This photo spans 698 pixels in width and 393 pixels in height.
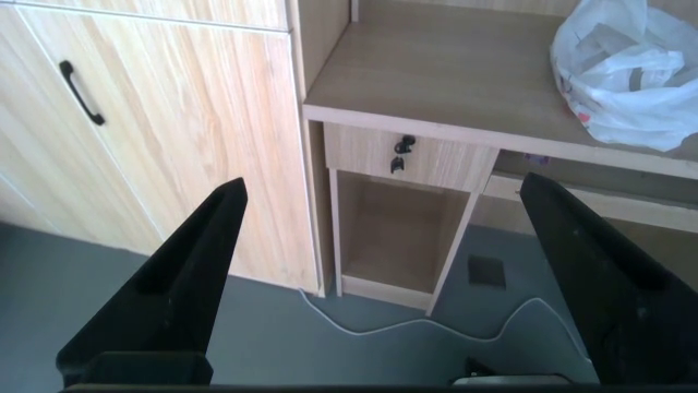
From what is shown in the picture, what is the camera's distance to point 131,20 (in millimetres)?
517

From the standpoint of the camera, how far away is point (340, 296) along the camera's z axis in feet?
3.624

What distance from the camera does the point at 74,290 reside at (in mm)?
1075

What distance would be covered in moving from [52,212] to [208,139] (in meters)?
0.685

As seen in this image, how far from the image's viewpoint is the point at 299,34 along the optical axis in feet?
1.649

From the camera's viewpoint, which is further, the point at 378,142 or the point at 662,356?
the point at 378,142

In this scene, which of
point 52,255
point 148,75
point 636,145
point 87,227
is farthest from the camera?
point 52,255

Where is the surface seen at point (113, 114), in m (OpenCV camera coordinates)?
(-0.443, -0.179, 0.663)

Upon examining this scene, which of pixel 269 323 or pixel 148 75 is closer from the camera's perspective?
pixel 148 75

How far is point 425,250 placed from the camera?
1072 millimetres

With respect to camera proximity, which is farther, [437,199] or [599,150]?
[437,199]

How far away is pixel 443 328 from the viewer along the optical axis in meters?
1.050

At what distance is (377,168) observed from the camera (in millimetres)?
652

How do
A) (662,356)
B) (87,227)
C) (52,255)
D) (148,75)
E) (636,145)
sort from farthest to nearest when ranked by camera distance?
(52,255)
(87,227)
(148,75)
(636,145)
(662,356)

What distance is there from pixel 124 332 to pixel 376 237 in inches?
40.64

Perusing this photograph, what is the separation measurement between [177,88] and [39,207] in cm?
73.8

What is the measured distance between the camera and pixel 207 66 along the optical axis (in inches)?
21.65

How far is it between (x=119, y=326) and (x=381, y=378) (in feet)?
3.297

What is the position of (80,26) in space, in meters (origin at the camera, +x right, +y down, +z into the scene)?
(-0.415, -0.282, 0.541)

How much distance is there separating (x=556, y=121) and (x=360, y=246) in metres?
0.649

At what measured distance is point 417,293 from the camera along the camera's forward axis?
1.003 m

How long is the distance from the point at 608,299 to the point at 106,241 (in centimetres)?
127.7

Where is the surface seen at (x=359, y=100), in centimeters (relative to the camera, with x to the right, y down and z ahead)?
(1.7, -17.6, 57.9)
